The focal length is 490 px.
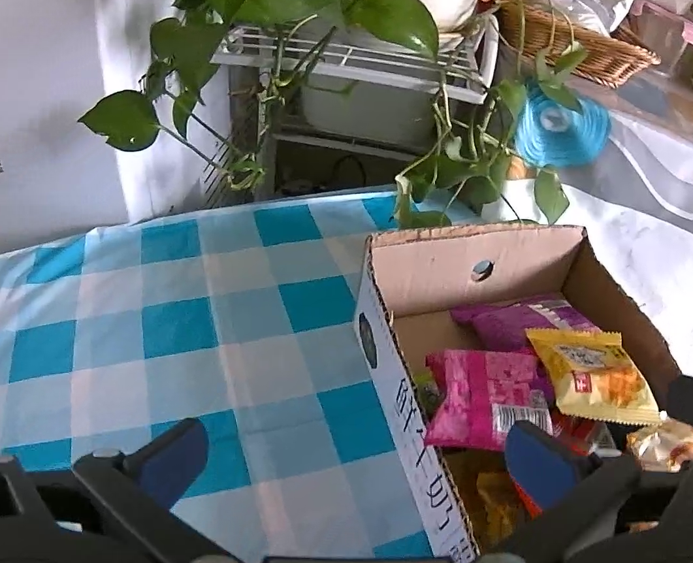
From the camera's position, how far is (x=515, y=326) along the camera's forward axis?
305mm

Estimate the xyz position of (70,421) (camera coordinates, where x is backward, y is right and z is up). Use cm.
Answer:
(-27.6, -18.4, -9.0)

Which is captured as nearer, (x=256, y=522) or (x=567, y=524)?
(x=567, y=524)

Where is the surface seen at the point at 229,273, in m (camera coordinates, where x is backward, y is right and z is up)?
(-0.398, -0.097, 0.007)

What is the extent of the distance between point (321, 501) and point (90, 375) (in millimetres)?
183

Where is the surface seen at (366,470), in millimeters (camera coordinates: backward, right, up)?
(-280, 12, -114)

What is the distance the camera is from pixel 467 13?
0.373 meters

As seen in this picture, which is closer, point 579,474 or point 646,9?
point 579,474

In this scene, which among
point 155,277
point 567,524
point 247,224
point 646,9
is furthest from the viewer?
point 646,9

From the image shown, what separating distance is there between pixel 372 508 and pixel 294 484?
0.048m

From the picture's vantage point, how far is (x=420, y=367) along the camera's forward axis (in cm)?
32.6

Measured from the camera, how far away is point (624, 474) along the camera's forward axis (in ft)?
0.257

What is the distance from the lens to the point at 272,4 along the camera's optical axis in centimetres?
26.1

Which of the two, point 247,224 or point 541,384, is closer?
point 541,384

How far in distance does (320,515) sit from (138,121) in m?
0.281

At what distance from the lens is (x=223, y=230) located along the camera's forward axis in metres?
0.442

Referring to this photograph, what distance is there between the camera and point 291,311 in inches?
14.67

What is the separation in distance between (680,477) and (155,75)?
1.484 ft

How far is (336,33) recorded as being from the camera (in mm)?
346

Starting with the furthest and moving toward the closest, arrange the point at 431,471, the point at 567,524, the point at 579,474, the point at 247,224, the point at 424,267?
1. the point at 247,224
2. the point at 424,267
3. the point at 431,471
4. the point at 579,474
5. the point at 567,524

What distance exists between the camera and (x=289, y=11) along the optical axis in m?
0.268

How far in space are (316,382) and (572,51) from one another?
0.359m

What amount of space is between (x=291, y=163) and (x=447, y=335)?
23.19 inches
